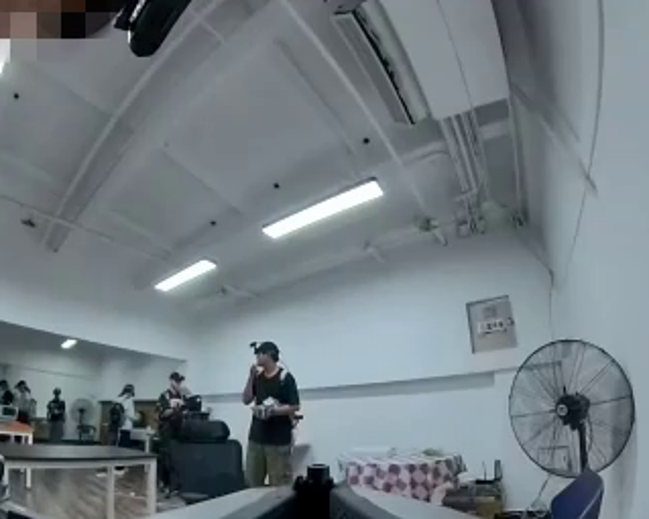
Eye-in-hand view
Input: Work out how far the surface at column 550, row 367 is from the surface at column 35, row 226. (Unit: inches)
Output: 232.2 inches.
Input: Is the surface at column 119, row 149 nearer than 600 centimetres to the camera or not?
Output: Yes.
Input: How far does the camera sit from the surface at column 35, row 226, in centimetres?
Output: 347.4 centimetres.
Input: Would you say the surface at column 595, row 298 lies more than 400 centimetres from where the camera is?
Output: No.
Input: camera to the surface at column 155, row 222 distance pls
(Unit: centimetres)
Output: 375.8 centimetres.
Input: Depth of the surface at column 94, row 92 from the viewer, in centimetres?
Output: 217.2 centimetres.
